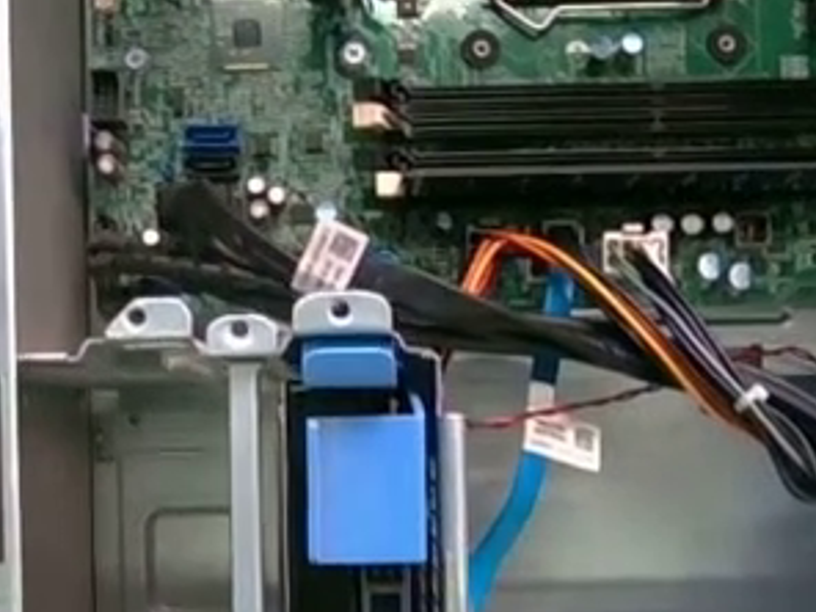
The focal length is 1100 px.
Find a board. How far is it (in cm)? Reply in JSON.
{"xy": [205, 34], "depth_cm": 33.2}
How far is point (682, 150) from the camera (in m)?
0.32
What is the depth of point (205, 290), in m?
0.28
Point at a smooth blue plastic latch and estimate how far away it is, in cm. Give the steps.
Position in the image: (365, 461)
Opposite edges: (368, 417), (368, 563)
Apparent span = 563 - 417 = 146 px
Physical span: about 2.6 cm
Depth = focal length * physical span / apparent span = 1100 * 2.6 / 146 = 19.6 cm
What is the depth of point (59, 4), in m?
0.31
